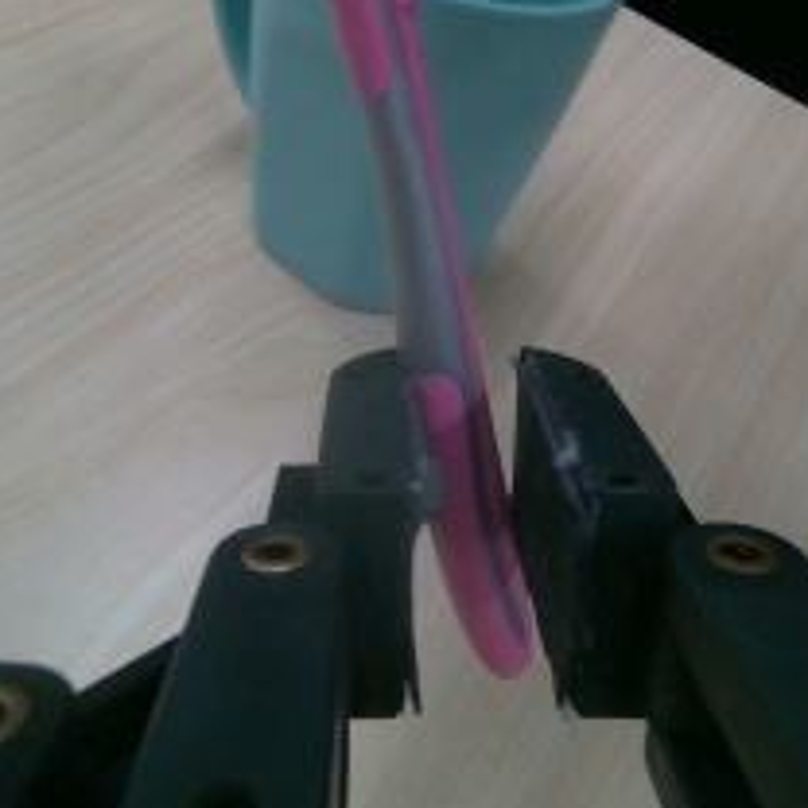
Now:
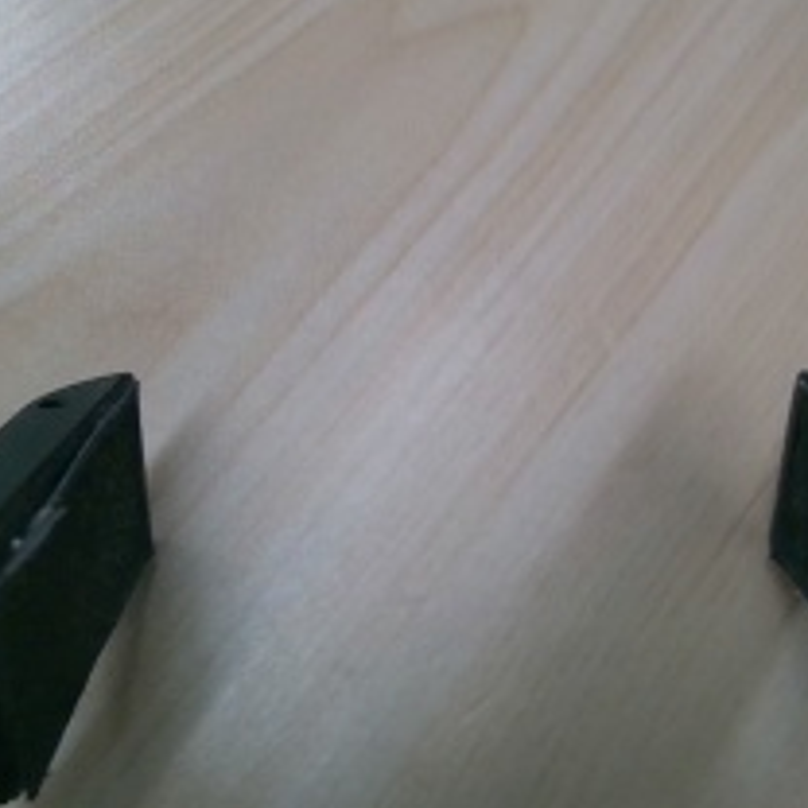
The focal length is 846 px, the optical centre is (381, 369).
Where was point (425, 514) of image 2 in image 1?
out of view
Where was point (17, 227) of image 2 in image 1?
out of view
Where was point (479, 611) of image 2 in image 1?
out of view
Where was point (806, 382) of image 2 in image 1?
on the gripper
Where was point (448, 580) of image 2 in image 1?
out of view
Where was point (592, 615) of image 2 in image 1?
out of view
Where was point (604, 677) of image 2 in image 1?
out of view
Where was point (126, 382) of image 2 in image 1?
on the gripper
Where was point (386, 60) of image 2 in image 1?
out of view
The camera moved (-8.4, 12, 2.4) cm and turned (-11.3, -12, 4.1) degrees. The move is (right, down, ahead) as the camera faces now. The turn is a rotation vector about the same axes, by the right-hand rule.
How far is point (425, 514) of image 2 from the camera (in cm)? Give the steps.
In image 1: out of view, so can't triangulate
Depth by eye ≈ 10.9 cm
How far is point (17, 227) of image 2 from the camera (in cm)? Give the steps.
In image 1: out of view, so can't triangulate
Depth by eye ≈ 12.9 cm
